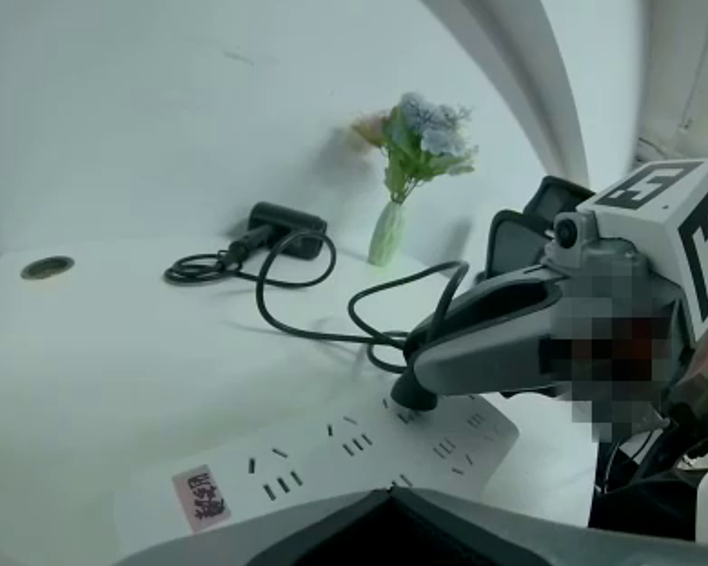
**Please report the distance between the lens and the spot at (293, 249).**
approx. 476 millimeters

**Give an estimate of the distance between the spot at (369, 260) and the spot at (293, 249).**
approx. 179 millimeters

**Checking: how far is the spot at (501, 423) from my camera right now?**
approx. 163 millimeters

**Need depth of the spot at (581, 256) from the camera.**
approx. 127 millimeters

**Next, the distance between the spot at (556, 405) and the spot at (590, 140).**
approx. 1655 millimeters

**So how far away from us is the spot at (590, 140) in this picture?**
approx. 1155 millimeters

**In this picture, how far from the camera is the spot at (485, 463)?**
approx. 127 millimeters

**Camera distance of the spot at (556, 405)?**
approx. 285 millimeters

